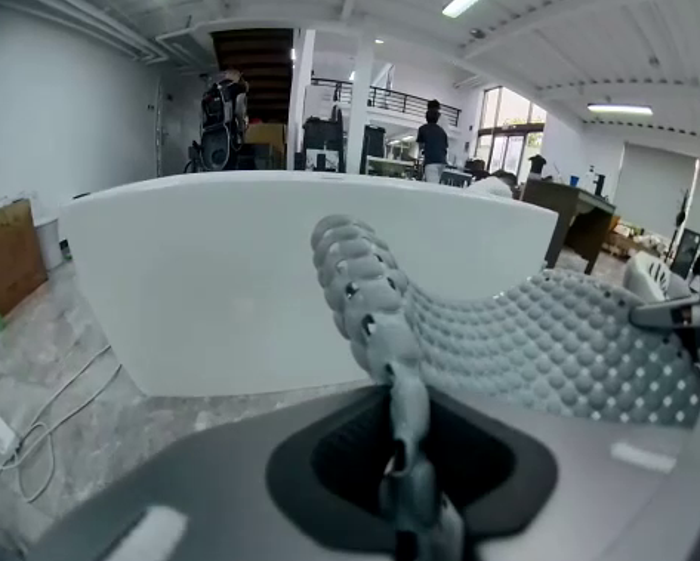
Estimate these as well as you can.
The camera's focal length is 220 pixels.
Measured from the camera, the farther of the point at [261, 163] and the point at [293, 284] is the point at [261, 163].
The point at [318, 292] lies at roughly 49.3 cm from the camera.
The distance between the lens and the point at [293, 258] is 44.7 cm.
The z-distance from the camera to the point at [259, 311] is 48.9 cm.
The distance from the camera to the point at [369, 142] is 302.2 cm.
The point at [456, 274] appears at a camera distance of 53.6 cm.
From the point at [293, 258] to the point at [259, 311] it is 14.7 cm.
